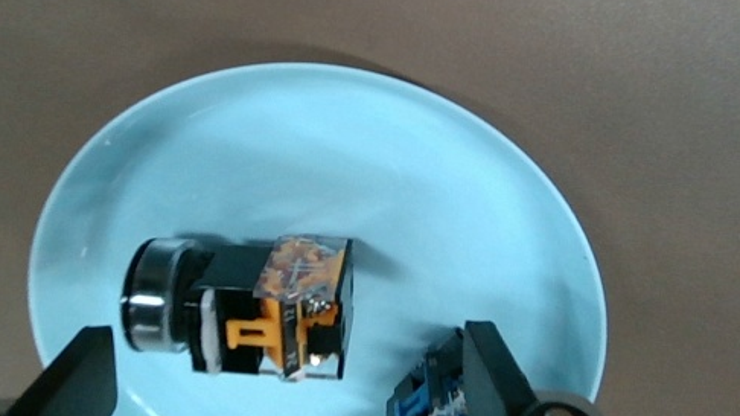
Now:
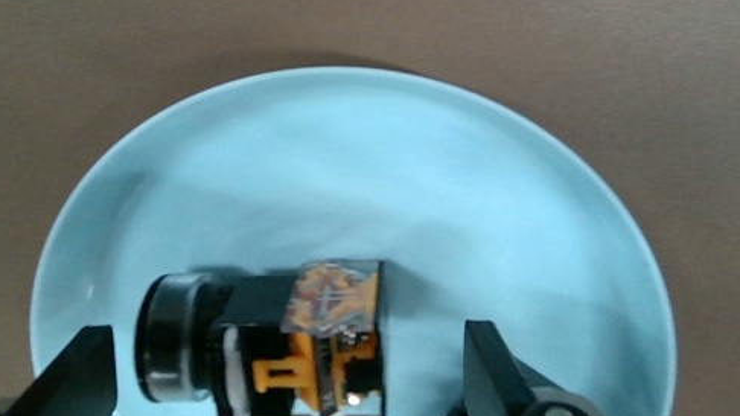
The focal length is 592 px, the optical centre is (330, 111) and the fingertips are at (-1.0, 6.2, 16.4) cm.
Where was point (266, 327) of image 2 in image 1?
[241, 291]
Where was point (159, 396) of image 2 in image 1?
[141, 346]
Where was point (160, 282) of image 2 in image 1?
[148, 245]
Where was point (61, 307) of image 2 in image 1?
[58, 260]
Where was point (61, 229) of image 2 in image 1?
[61, 192]
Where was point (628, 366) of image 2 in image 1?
[566, 348]
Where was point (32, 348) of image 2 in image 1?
[30, 295]
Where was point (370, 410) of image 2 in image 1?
[329, 370]
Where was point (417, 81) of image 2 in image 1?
[394, 83]
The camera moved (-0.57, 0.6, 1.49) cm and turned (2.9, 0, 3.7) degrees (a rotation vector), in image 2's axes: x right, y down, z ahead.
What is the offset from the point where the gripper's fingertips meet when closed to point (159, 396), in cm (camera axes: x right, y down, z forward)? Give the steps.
Match in image 1: (141, 346)
Lens distortion: small
With the camera's turn undone = (141, 346) rotated by (-2.9, 0, -3.7) degrees = (154, 394)
Parallax in x = 154 - 159 = -5 px, too small to triangulate
Depth by eye ≈ 15.5 cm
Right of the camera = (x - centre x) × depth / focal length = (159 - 330) × 15.5 / 592 = -4.5 cm
Down from the camera = (y - centre y) × depth / focal length = (396 - 111) × 15.5 / 592 = 7.5 cm
From the fingertips = (right, down, depth) - fingertips = (-4.5, 7.5, 15.5) - (-1.0, 6.2, 16.4) = (-3.5, 1.3, -0.9) cm
Would the fingertips close on that exact spot? maybe
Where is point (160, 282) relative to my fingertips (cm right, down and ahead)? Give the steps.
Match in image 1: (148, 245)
Lens distortion: small
With the camera's turn undone = (148, 245) rotated by (-2.9, 0, -3.7) degrees = (156, 289)
Parallax in y = 289 - 282 = 7 px, too small to triangulate
Depth by eye ≈ 16.7 cm
Right of the camera = (x - centre x) × depth / focal length = (160 - 330) × 16.7 / 592 = -4.8 cm
Down from the camera = (y - centre y) × depth / focal length = (282 - 111) × 16.7 / 592 = 4.8 cm
From the fingertips = (right, down, depth) - fingertips = (-4.8, 4.8, 16.7) - (-1.0, 6.2, 16.4) = (-3.8, -1.4, 0.3) cm
Would the fingertips close on that exact spot? maybe
